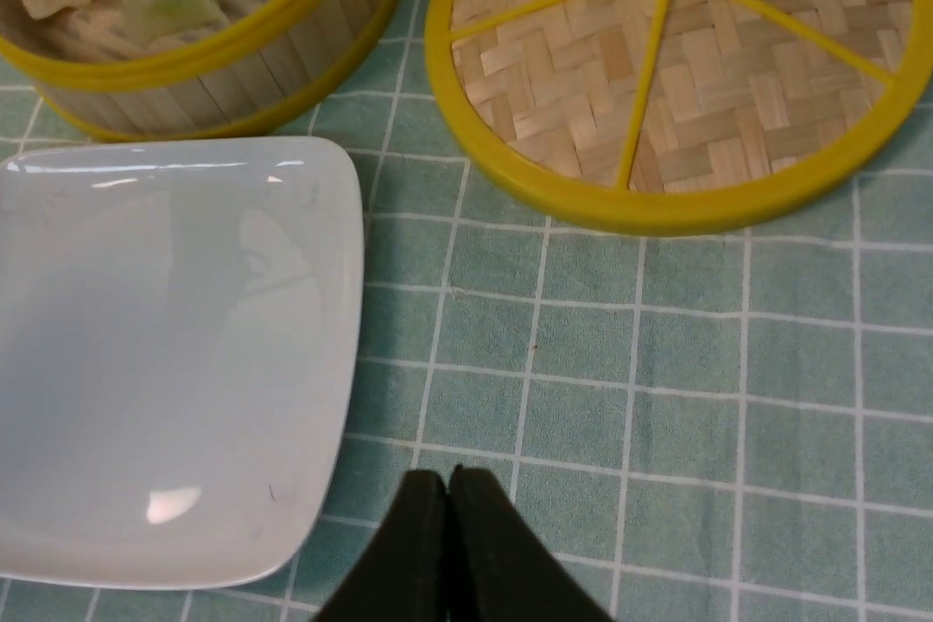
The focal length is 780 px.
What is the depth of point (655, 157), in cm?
37.7
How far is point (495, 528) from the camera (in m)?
0.094
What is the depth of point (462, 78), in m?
0.427
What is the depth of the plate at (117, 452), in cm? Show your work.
Real size ~ 24.0 cm
Edges: (101, 586), (151, 144)
Apparent size = sqrt((151 - 101)**2 + (586 - 144)**2) = 445 px
Distance = focal length * real size / apparent size = 780 * 24.0 / 445 = 42.1 cm
